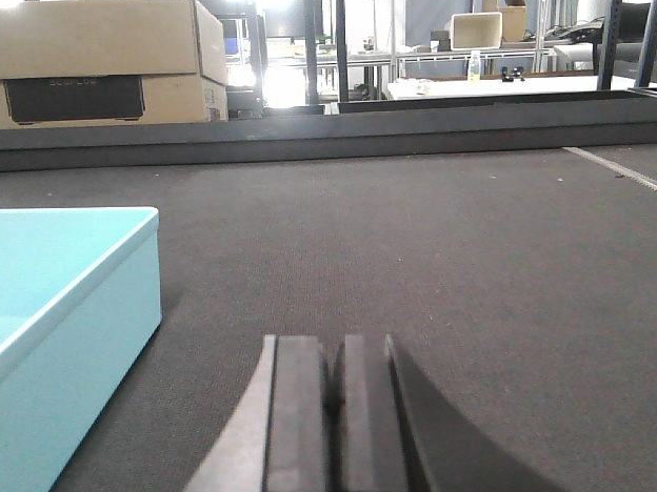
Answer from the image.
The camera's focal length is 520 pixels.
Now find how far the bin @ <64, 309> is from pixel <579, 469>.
28.4 cm
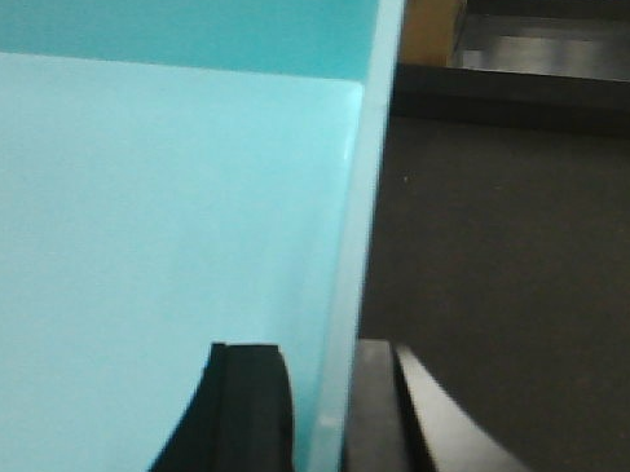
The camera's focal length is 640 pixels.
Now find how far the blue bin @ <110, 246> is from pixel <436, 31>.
66.8 cm
